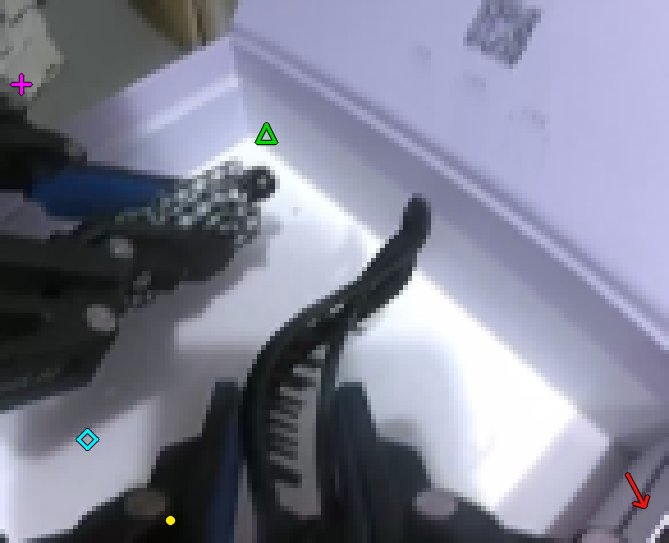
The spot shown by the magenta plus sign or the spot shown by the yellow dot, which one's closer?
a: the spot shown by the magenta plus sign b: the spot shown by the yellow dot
b
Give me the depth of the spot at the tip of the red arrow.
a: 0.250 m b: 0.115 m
b
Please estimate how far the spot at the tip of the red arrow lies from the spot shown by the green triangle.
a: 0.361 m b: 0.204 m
b
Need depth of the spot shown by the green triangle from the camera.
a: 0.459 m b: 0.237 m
b
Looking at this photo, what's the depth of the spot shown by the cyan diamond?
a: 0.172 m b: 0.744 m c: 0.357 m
a
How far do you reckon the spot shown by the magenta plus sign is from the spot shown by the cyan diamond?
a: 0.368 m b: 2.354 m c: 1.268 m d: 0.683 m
d
